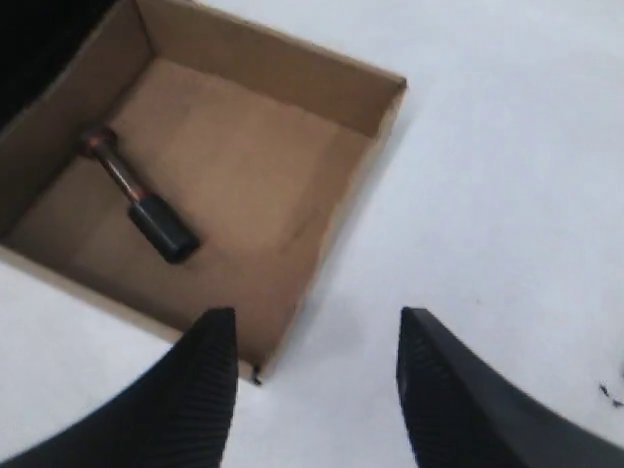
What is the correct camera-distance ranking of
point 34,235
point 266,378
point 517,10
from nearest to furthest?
1. point 266,378
2. point 34,235
3. point 517,10

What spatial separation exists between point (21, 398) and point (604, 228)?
291 mm

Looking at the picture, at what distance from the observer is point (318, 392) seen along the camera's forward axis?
22.4 centimetres

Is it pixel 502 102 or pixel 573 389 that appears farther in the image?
pixel 502 102

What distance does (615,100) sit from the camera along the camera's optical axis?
0.294m

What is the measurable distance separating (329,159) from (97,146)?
12.1 centimetres

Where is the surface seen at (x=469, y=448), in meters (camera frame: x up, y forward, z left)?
(-0.031, 0.074, -0.023)

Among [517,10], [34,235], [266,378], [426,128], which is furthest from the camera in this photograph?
[517,10]

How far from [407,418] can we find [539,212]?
18.8cm

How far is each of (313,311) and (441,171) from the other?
10.6 centimetres

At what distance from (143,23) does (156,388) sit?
0.810ft

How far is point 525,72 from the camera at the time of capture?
0.989 ft

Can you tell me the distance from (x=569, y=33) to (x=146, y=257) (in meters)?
0.293

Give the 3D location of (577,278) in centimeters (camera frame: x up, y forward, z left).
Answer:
(-2.2, 24.9, -13.2)

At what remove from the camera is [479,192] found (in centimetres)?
26.7

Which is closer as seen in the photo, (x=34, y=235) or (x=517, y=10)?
(x=34, y=235)

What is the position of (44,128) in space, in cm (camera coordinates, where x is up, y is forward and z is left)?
(5.2, 24.3, 13.1)

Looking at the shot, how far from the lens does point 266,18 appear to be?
31.5cm

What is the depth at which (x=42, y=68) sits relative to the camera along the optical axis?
29.5 cm

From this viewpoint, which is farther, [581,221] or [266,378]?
[581,221]

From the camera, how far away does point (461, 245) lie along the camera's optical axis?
0.834 ft

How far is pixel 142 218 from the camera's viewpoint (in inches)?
9.54

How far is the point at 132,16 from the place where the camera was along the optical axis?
264 mm
